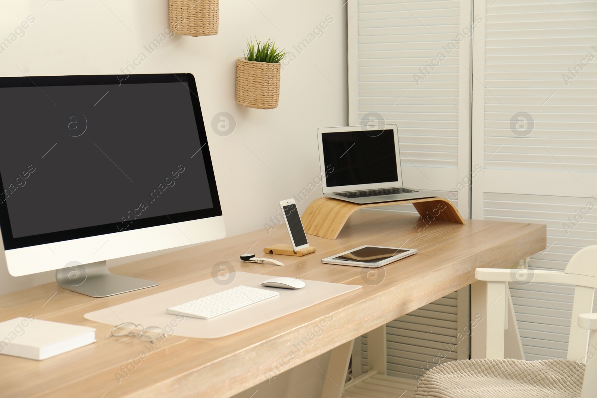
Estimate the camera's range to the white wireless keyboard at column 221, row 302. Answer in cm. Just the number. 200
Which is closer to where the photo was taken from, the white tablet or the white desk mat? white desk mat
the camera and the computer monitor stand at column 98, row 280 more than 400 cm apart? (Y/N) N
